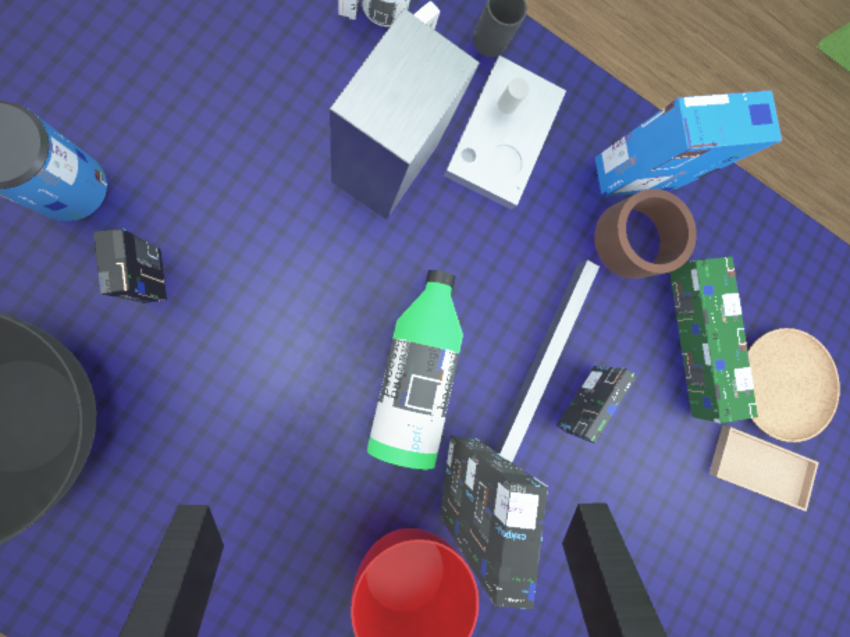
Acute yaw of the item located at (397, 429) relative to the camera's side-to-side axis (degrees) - 77 deg
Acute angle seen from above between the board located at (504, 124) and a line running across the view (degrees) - 66 deg
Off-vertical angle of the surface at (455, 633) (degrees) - 7 deg
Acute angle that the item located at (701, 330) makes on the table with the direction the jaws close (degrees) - 83 deg
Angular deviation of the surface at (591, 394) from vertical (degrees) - 0 deg
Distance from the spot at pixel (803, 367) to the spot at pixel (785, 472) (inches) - 5.1 inches
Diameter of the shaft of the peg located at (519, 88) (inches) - 0.9 inches
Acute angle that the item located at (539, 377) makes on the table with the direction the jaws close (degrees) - 63 deg
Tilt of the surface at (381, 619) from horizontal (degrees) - 70 deg
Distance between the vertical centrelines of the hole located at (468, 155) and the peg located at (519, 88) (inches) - 3.1 inches
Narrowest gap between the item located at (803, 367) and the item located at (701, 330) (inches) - 0.5 inches
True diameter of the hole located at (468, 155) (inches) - 0.7 inches
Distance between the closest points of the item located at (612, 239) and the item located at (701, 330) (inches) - 0.4 inches
